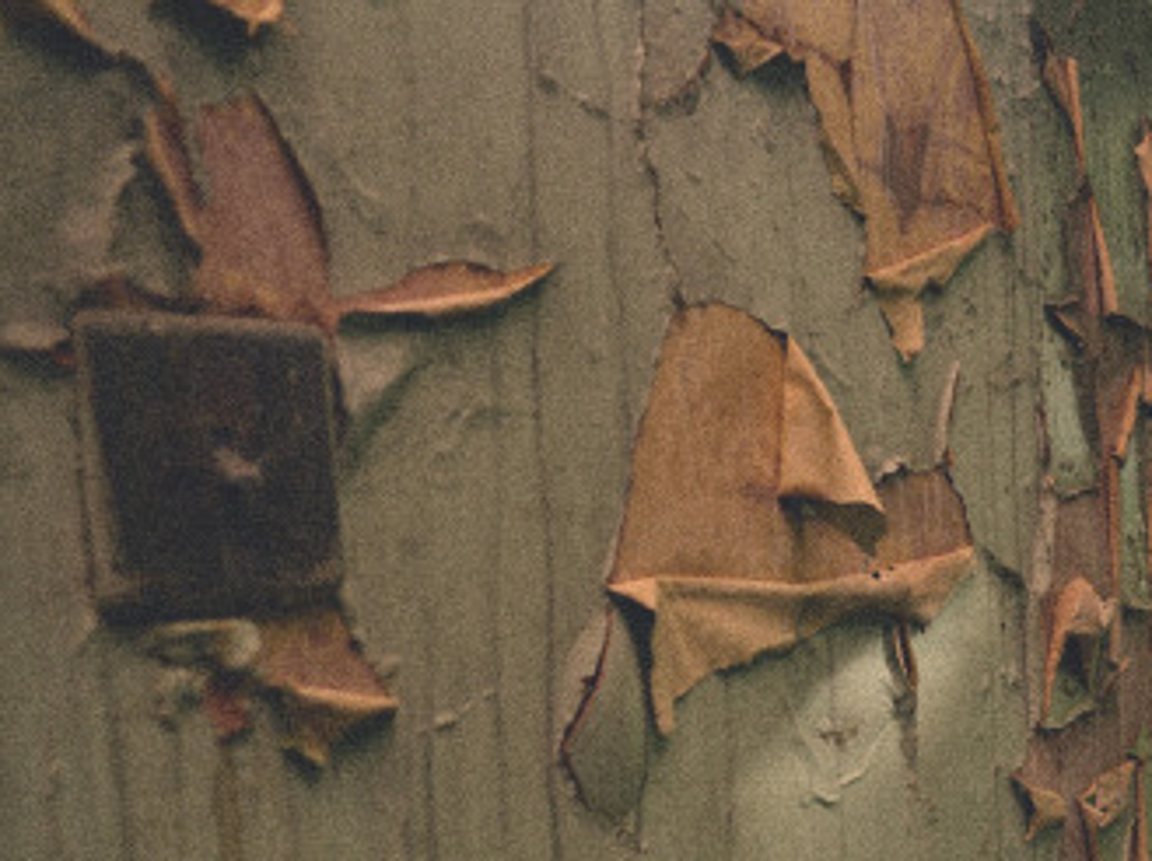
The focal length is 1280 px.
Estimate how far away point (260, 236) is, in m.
0.185
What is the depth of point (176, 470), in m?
0.178
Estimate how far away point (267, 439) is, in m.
0.185
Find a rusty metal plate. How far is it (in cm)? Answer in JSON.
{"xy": [204, 463], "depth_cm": 18.0}
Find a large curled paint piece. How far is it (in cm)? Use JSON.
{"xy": [765, 512], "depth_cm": 25.8}
